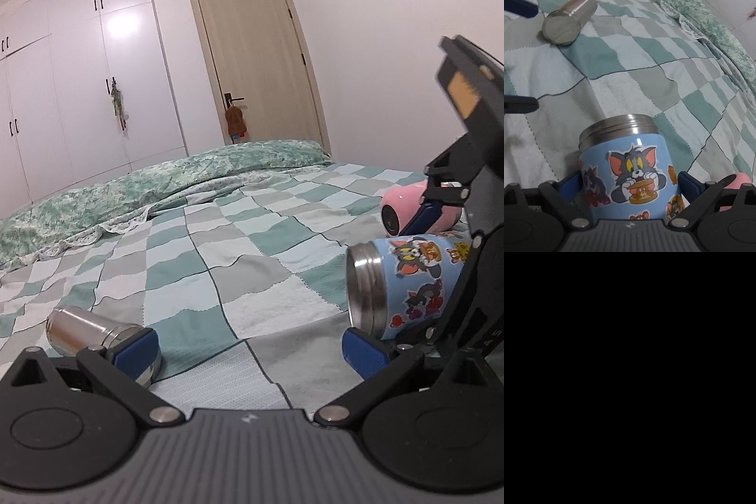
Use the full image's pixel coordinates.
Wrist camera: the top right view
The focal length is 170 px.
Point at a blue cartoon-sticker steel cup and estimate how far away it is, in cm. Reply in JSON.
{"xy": [630, 171], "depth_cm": 10.1}
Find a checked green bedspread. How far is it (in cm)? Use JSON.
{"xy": [653, 77], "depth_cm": 32.4}
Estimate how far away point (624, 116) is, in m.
0.11
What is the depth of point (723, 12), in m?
1.38
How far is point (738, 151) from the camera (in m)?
0.41
